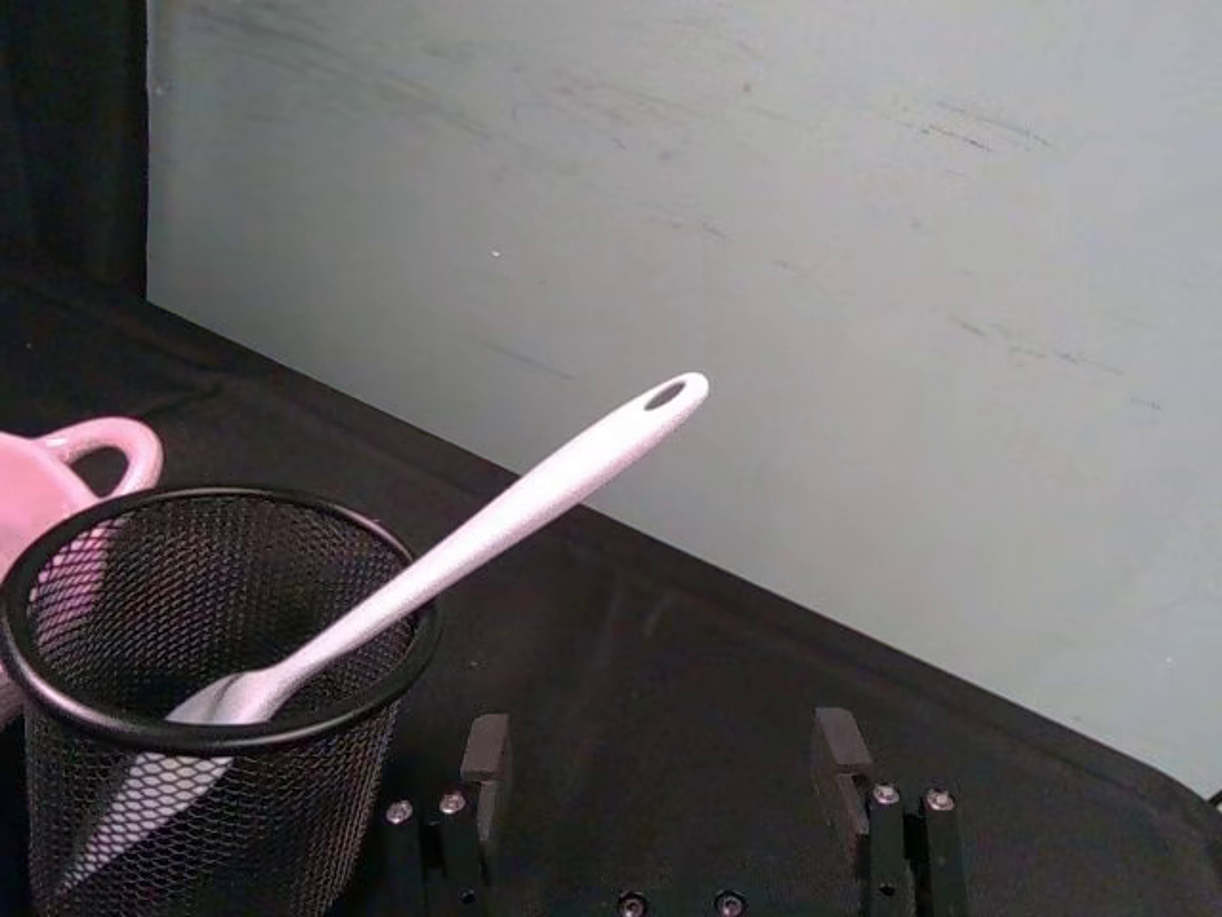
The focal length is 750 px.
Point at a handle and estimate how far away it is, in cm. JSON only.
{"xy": [631, 430], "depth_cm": 17.7}
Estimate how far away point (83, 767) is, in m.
0.144
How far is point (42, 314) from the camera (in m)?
0.429
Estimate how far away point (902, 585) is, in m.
0.744
